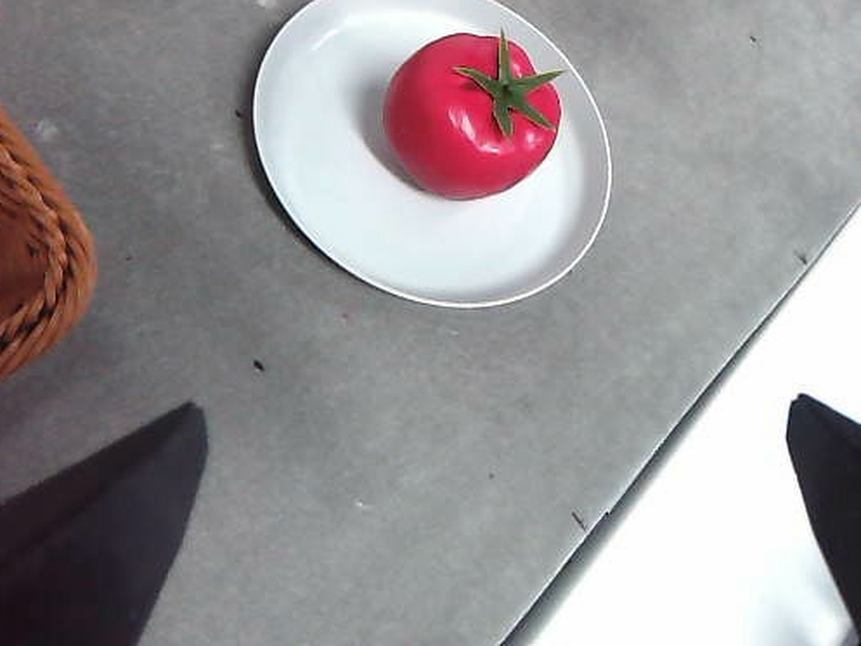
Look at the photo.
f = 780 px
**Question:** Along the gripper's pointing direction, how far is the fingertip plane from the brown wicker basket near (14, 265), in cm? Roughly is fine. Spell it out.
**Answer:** Fifteen centimetres.

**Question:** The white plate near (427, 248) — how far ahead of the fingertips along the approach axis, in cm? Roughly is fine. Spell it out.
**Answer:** Twenty-five centimetres.

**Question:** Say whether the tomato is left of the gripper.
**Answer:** Yes.

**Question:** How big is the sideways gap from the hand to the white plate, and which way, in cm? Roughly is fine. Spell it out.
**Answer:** Four centimetres to the left.

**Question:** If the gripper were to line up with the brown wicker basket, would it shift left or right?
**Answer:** Left.

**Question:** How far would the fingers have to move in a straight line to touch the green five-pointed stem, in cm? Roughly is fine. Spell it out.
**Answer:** Twenty-six centimetres.

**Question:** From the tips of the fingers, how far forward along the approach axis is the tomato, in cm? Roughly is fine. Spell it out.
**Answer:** Twenty-five centimetres.

